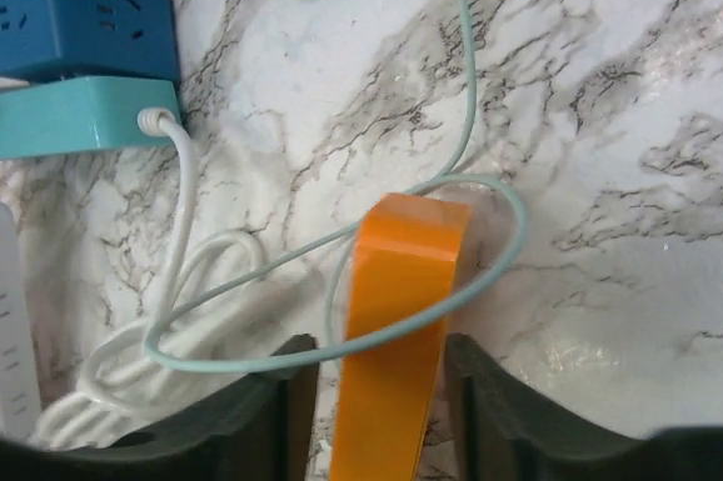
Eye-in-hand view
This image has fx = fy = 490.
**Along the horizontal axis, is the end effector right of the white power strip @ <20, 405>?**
yep

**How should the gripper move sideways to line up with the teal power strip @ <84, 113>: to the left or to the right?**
left

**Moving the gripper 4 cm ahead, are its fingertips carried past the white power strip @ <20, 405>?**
nope

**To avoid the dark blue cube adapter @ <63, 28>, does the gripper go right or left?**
right

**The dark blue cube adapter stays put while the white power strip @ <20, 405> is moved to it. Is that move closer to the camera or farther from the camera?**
closer

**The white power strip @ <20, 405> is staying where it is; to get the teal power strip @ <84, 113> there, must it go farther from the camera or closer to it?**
farther

